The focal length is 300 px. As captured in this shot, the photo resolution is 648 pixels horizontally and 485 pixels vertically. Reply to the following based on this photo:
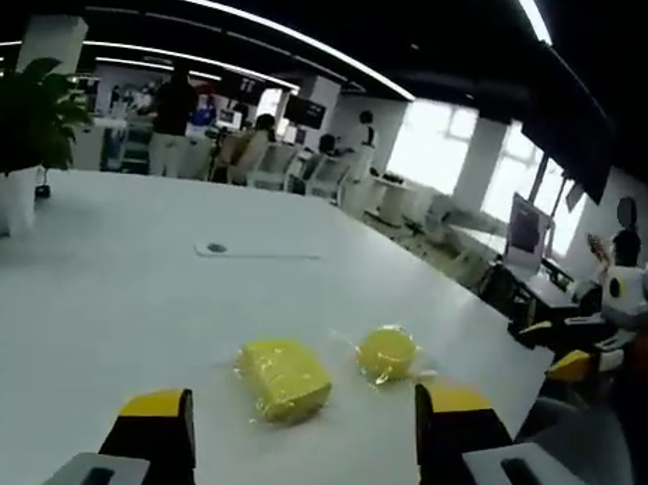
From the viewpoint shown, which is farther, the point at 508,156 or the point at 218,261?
the point at 508,156

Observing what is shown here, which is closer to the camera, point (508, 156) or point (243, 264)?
point (243, 264)

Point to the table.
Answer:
(20, 337)

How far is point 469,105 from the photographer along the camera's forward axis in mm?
4622

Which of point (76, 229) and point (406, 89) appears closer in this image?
point (76, 229)

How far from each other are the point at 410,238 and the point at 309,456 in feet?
15.078

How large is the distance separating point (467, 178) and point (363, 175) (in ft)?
6.954

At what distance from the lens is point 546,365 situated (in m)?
0.536

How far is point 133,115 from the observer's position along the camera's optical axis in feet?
7.835

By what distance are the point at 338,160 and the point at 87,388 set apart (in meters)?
3.276

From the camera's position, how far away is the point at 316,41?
3804mm

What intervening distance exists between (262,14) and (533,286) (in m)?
4.350

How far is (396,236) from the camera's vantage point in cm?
453.8

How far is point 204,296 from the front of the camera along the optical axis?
0.424 metres

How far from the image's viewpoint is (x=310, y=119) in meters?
3.744

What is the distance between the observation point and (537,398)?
1.320 ft

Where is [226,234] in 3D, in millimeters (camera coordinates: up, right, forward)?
(19, -229, 672)

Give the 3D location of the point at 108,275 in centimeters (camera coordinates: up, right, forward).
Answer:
(-4.9, -33.5, 37.2)
